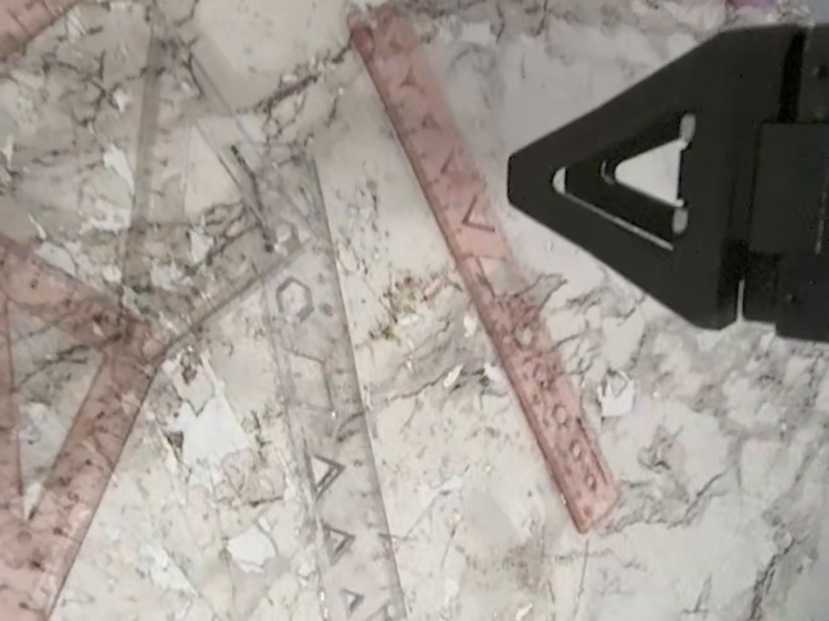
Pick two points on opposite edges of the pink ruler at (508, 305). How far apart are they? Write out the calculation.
Physical size ≈ 20.9 cm
Opposite edges: (374, 13), (605, 516)
Apparent size = √((605 − 374)² + (516 − 13)²) = 554 px
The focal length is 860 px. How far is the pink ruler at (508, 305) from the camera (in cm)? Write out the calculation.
Depth = focal length × physical size ÷ apparent size = 860 × 20.9 ÷ 554 = 32.4 cm
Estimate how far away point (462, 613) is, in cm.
30.8
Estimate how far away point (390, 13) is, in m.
0.34
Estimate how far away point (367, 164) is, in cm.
31.8
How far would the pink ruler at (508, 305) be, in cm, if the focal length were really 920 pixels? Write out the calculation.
Depth = focal length × physical size ÷ apparent size = 920 × 20.9 ÷ 554 = 34.7 cm
